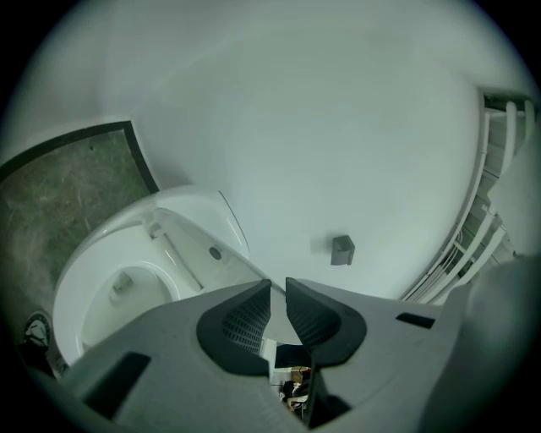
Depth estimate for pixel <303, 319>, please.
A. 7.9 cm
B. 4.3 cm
A.
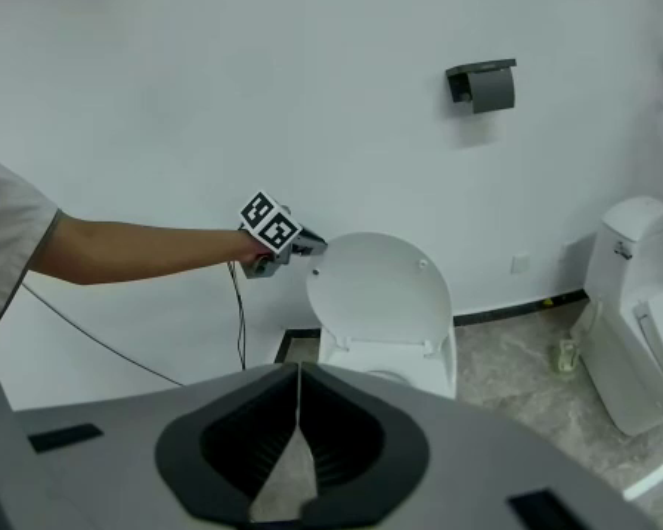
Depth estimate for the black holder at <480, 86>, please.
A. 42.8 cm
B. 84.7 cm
A.
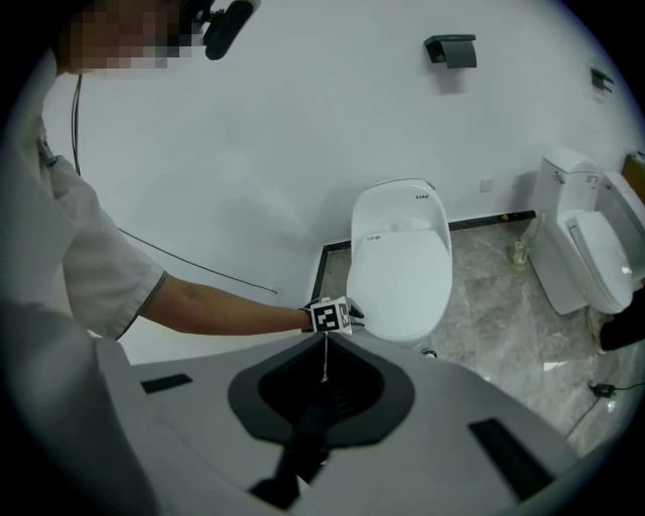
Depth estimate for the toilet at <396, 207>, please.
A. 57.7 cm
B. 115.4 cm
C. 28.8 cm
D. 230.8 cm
A.
